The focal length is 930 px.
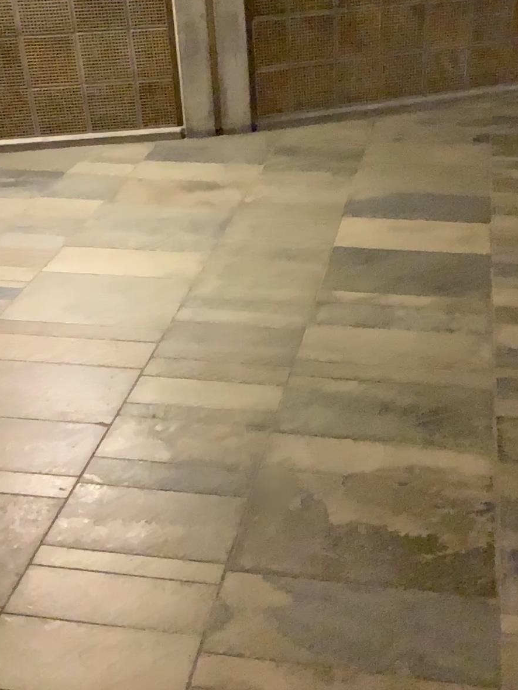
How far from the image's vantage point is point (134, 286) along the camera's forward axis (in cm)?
336

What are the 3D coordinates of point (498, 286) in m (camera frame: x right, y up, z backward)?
(0.84, 0.20, -3.21)

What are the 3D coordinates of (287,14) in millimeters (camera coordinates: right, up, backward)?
(141, 1655, -4532)

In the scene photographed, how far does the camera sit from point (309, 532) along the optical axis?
7.36ft

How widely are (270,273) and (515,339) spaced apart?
37.0 inches

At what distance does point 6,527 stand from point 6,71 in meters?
2.84

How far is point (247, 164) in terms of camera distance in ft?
14.3

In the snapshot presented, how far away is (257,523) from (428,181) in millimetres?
2255

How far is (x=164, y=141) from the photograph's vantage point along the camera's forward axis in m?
4.61

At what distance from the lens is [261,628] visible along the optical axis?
2010 millimetres

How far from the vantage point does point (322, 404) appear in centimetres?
268

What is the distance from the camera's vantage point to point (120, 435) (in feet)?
8.59

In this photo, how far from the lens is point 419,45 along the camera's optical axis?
4.79 metres

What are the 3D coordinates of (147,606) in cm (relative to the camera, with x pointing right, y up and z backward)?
(-24, -56, -208)

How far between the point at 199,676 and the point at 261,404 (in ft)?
3.04

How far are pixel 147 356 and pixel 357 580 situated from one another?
3.72 feet

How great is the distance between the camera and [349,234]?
3644 mm
